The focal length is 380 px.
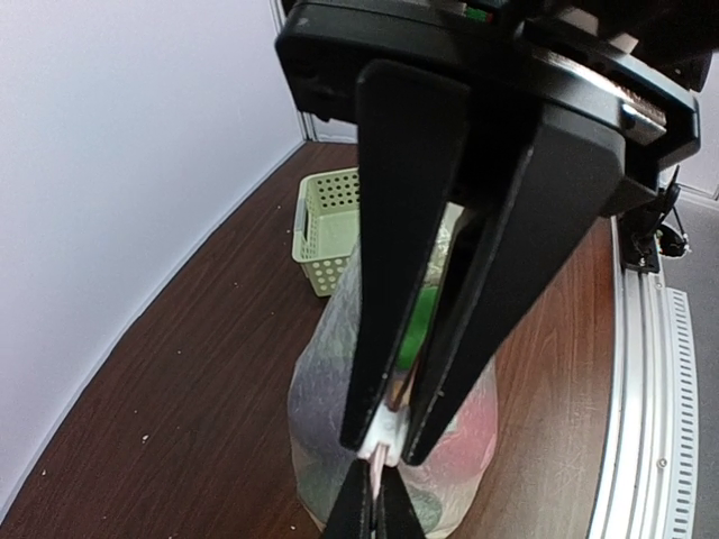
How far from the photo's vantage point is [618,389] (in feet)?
1.23

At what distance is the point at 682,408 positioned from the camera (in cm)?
33.5

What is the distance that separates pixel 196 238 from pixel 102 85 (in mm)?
345

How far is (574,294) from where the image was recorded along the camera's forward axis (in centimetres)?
47.9

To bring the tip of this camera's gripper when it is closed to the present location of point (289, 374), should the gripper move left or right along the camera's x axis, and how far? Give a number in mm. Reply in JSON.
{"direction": "left", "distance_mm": 101}

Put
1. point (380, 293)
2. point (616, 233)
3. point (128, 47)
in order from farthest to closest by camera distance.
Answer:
point (616, 233) > point (128, 47) > point (380, 293)

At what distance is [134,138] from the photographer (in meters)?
0.51

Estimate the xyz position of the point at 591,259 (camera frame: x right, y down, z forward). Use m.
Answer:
(0.344, -0.033, 0.516)

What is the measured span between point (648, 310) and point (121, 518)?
753 mm

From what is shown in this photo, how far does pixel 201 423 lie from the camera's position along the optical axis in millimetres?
422

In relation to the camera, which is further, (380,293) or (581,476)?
(581,476)

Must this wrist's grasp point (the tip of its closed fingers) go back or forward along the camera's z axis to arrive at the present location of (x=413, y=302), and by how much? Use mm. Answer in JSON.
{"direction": "back", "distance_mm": 25}

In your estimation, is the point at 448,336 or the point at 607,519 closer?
the point at 448,336

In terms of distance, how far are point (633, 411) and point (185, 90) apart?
2.772 ft

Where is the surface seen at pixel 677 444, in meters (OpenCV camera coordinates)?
(0.358, 0.189, 0.309)

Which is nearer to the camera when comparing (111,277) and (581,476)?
(581,476)

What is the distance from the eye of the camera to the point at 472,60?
5.6cm

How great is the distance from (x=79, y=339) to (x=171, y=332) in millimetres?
168

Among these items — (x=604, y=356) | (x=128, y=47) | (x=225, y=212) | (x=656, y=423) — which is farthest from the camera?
(x=225, y=212)

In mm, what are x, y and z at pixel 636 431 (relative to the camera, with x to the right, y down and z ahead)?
(305, 172, 335)

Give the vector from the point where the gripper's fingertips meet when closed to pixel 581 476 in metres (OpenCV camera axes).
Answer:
(0.223, 0.153, 0.226)

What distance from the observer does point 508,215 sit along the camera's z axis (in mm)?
60

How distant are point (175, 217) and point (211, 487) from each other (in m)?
0.48

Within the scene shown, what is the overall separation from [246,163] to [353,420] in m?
0.80

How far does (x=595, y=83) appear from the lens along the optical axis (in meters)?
0.06

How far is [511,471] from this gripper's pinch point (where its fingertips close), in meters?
0.32

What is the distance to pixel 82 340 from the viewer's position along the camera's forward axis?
1.608ft
